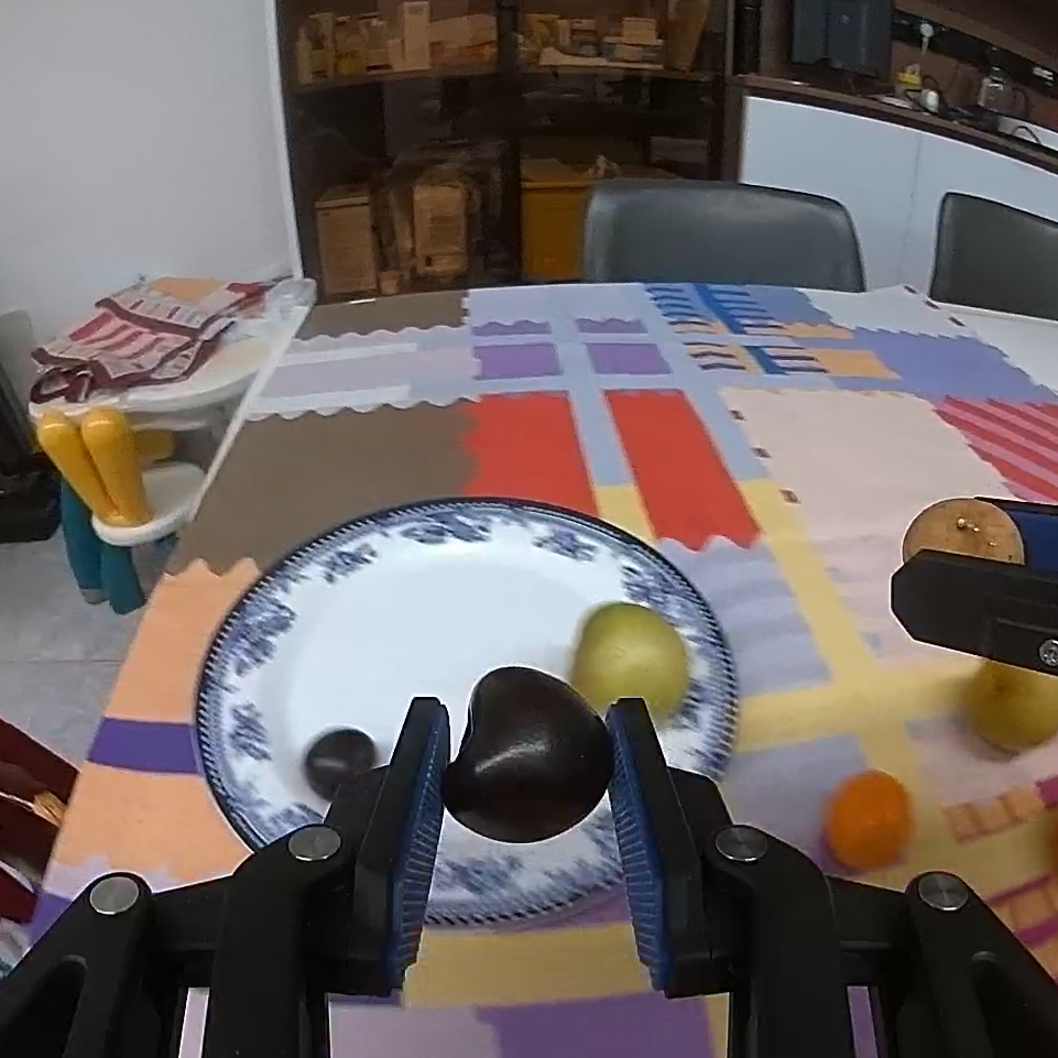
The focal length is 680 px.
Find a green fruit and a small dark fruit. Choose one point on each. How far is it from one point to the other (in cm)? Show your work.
Green fruit: at (629, 657), depth ≈ 22.7 cm
Small dark fruit: at (339, 756), depth ≈ 22.0 cm
Difference across the image ≈ 10.5 cm
Depth difference = 22.7 - 22.0 = 0.7 cm
Total distance = sqrt(difference across the image^2 + depth difference^2) = sqrt(10.5^2 + 0.7^2) = 10.5 cm
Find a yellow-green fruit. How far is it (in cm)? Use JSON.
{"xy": [1020, 707], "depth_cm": 21.2}
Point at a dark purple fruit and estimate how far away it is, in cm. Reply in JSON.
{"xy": [530, 767], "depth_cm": 10.3}
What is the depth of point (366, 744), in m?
0.23
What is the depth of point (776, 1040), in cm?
4.6
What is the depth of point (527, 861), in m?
0.20
